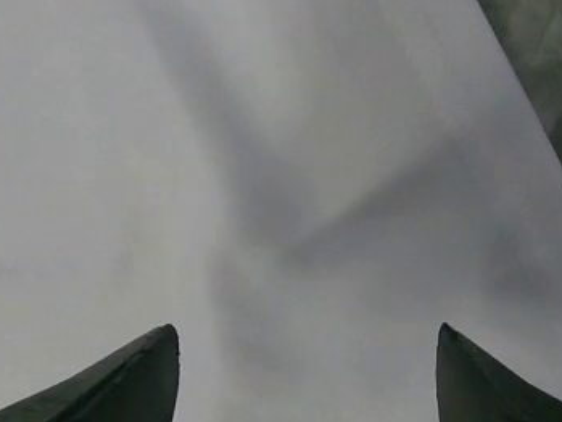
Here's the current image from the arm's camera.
> depth from camera for the point at <524, 393>
I need it in centimetres. Just the number.
9.7
> depth from camera for the point at <115, 82>
I need it in centimetres. Just the number.
18.2
> depth from camera for the point at <119, 356>
I need it in centimetres. Just the number.
12.3
> depth from camera for the point at <63, 4>
I need it in centimetres. Just the number.
18.1
> depth from camera for the point at <471, 366>
I need it in centimetres. Just the number.
11.1
> depth from camera for the point at <456, 355>
I need it in centimetres. Just the number.
12.2
> Depth reading at the point at <250, 377> (centimetres)? Just the number.
19.2
